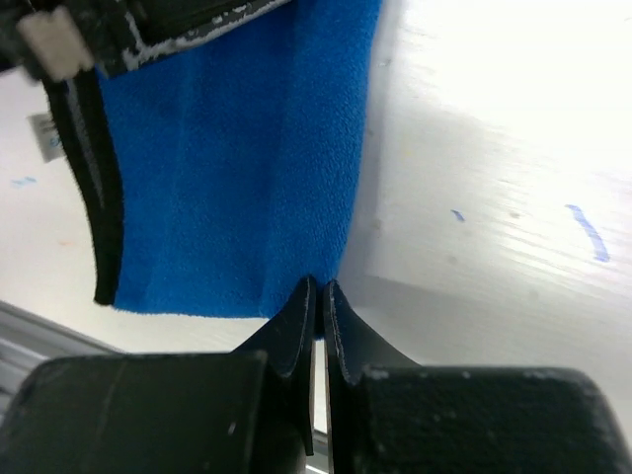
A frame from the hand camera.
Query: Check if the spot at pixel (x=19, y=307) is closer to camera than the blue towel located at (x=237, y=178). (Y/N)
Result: N
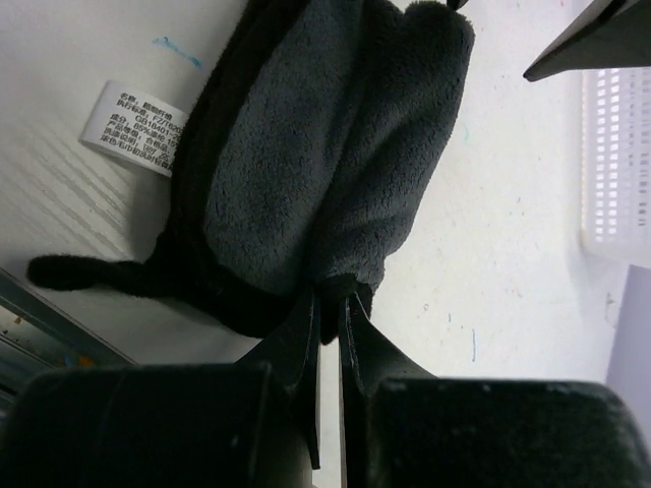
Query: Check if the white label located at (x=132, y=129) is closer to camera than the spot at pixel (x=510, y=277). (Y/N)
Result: Y
